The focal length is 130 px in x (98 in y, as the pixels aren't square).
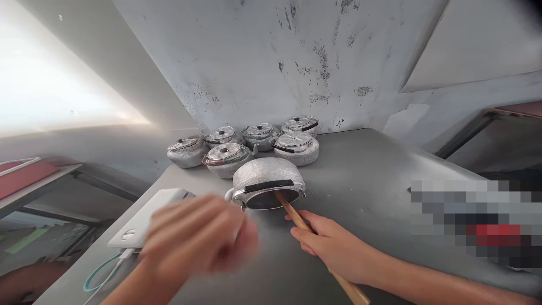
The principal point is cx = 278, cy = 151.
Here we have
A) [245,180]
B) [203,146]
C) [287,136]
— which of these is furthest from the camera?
[203,146]

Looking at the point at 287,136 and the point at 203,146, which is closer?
the point at 287,136

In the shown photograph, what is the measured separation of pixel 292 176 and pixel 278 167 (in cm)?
3.4

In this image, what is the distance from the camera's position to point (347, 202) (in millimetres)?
303

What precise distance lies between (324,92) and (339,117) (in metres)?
0.165

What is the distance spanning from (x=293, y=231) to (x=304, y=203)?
102mm

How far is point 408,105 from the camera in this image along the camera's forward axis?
1.903 ft

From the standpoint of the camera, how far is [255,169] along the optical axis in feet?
0.818

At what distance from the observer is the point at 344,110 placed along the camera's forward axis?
1.895ft

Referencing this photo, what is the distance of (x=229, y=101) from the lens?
50.9 centimetres

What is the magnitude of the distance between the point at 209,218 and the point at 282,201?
0.633 ft

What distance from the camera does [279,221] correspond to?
0.948 ft

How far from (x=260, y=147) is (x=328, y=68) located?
42.6cm

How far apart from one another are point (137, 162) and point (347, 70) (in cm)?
118.8

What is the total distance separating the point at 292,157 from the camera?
38.4 cm

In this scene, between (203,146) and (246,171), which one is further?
(203,146)

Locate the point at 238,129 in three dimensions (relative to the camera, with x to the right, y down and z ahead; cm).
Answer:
(-18.4, -13.3, 61.1)

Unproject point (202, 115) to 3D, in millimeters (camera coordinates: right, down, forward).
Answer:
(-311, -198, 546)

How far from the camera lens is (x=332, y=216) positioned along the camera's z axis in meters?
0.282

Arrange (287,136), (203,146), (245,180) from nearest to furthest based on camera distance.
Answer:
(245,180), (287,136), (203,146)

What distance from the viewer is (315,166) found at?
0.409 m

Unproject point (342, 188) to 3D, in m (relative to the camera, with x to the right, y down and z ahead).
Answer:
(0.160, 0.122, 0.336)
